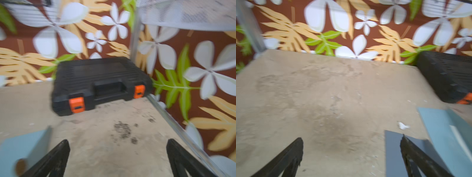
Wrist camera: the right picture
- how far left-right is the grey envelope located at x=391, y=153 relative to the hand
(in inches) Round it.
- Looks like 4 inches right.
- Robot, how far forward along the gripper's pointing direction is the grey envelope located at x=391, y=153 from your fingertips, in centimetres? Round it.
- 9 centimetres.
